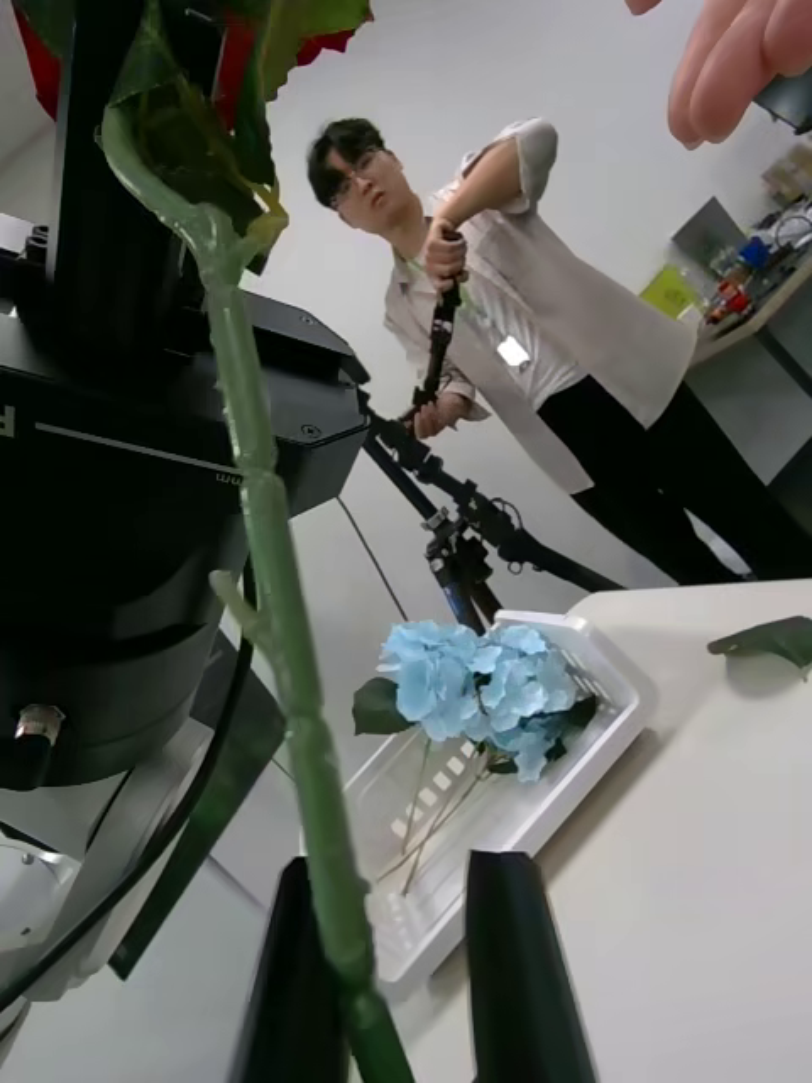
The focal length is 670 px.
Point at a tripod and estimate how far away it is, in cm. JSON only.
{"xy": [457, 554], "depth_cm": 121.5}
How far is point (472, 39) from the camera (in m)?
2.379
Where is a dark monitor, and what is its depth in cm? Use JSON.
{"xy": [787, 104], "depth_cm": 224.7}
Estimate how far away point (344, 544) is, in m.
2.294
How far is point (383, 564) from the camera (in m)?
2.305
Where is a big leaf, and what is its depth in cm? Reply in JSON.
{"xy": [376, 704], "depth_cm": 70.2}
